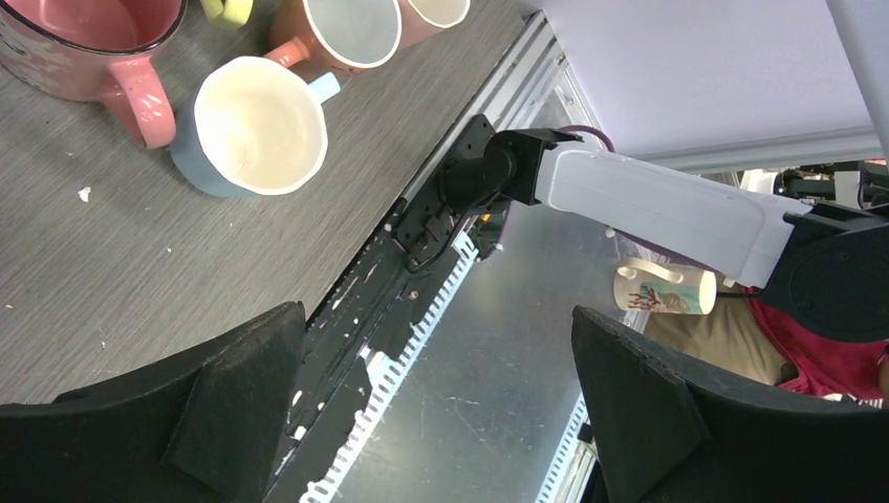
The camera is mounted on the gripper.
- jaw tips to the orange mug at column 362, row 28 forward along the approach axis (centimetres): 28.2
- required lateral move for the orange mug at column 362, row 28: left
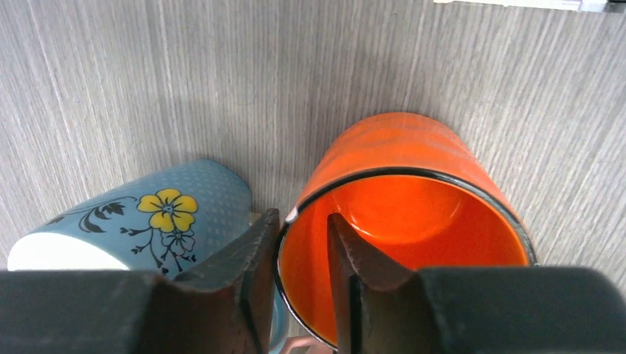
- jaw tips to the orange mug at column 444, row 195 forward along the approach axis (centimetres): 2.3
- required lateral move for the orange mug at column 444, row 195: right
